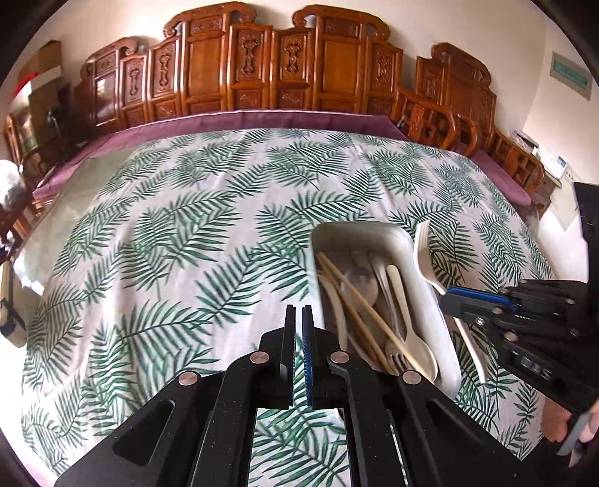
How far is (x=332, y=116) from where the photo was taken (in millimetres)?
964

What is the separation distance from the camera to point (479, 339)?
0.736ft

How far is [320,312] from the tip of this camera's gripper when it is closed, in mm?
62

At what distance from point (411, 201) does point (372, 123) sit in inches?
31.73

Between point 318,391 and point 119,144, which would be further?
point 119,144

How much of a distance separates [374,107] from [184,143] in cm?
103.4

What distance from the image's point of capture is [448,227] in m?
0.355

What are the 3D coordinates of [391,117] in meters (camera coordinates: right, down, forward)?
(0.516, -0.769, 1.043)

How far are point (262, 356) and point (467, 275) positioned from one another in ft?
1.139

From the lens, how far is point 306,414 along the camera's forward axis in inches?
6.95

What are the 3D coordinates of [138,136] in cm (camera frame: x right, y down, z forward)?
(-80.0, -58.7, 82.6)

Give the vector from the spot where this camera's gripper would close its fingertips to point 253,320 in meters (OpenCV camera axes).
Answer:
(-0.048, 0.034, 0.103)

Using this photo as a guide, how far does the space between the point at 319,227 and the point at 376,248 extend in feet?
0.293

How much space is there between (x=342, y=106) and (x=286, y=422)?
1305 mm

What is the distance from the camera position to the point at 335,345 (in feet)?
0.304

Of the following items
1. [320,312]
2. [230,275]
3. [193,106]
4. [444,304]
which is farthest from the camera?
[193,106]

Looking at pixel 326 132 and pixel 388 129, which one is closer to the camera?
pixel 326 132

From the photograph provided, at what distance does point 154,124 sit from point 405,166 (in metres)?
1.239

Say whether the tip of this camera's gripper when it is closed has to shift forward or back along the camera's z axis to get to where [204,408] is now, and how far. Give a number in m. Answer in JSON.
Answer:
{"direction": "back", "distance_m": 0.069}

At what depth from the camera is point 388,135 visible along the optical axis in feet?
2.942

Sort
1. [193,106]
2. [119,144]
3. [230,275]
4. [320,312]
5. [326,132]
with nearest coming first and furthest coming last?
[320,312] < [230,275] < [326,132] < [119,144] < [193,106]

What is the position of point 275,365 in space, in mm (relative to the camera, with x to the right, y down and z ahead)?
(-9, 42, 81)

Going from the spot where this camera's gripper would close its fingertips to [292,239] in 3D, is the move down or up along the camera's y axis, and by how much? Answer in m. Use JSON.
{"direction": "up", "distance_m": 0.055}

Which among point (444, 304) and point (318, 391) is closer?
point (318, 391)

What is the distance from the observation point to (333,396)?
0.221 feet

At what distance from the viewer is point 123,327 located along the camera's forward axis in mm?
204

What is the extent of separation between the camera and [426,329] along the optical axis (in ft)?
0.695
